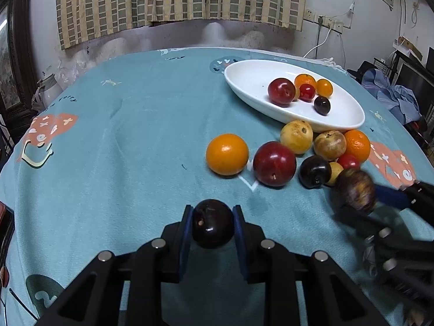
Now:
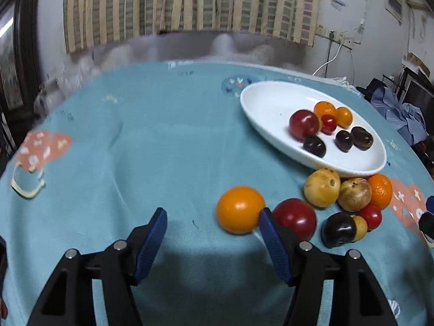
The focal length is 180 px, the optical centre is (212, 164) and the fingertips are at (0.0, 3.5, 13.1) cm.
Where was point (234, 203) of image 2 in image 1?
[221, 146]
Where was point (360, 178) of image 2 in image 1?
[334, 130]
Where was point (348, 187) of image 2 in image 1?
[322, 137]
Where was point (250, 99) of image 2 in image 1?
[233, 73]
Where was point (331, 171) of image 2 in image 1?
[303, 121]
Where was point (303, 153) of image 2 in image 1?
[277, 108]
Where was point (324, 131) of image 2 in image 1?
[302, 98]
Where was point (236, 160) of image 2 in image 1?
[221, 120]
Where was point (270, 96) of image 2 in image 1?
[253, 71]
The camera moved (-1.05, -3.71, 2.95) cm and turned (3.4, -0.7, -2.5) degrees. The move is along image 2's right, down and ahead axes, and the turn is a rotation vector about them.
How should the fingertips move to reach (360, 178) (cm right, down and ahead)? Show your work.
In image 1: (334, 130)
Lens distortion: too large to triangulate
Depth ≈ 14.5 cm
Right of the camera ≈ 16.0 cm
Down from the camera ≈ 1.5 cm
Offset = (right, down, depth) − fingertips = (16.0, 1.5, 14.5) − (0.0, 3.5, 13.1) = (16.0, -2.0, 1.4) cm
Would closing now pinch that exact spot? no
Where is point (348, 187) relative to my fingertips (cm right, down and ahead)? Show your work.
In image 1: (322, 137)
Lens distortion: too large to triangulate
Depth ≈ 14.4 cm
Right of the camera ≈ 13.9 cm
Down from the camera ≈ 2.4 cm
Offset = (right, down, depth) − fingertips = (13.9, 2.4, 14.4) − (0.0, 3.5, 13.1) = (13.9, -1.1, 1.3) cm
Would closing now pinch that exact spot? no
